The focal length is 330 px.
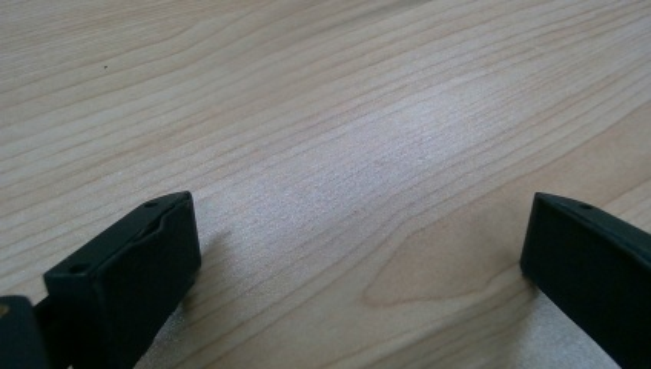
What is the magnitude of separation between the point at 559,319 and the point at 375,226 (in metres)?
0.06

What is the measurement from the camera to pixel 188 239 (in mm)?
80

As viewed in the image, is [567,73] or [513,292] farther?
[567,73]

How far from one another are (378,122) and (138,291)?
8.9 cm

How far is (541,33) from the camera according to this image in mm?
140

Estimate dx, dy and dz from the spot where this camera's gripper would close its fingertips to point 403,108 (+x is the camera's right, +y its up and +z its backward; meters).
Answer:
(0.019, 0.035, -0.008)

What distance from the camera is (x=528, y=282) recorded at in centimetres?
9.4

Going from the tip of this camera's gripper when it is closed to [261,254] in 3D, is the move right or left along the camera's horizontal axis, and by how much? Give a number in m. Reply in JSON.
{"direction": "left", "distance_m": 0.028}

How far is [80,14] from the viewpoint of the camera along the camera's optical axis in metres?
0.14

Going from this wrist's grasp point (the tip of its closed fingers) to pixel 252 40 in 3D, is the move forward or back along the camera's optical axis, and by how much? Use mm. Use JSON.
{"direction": "forward", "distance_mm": 24}

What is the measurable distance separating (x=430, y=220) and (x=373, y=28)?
0.09m

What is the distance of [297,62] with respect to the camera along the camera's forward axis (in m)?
0.13

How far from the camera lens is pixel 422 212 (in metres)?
0.10

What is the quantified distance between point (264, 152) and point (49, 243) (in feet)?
0.23

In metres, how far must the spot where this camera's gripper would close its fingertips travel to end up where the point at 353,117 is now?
0.03

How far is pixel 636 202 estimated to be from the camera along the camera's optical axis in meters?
0.10

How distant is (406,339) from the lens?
0.09m

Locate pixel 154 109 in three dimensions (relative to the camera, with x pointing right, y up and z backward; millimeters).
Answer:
(-63, 27, -122)

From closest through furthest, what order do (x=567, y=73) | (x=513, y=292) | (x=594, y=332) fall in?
(x=594, y=332) < (x=513, y=292) < (x=567, y=73)

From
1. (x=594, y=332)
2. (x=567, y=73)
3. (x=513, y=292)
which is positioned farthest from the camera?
(x=567, y=73)

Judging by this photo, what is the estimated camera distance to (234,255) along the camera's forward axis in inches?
3.86

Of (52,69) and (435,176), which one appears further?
(52,69)

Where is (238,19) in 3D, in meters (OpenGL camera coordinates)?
(-0.038, 0.072, -0.143)

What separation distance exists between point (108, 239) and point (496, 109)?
125 mm

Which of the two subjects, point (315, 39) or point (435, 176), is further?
point (315, 39)

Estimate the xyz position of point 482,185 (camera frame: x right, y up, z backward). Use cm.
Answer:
(5.1, 0.0, -10.8)

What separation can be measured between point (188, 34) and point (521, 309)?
6.14 inches
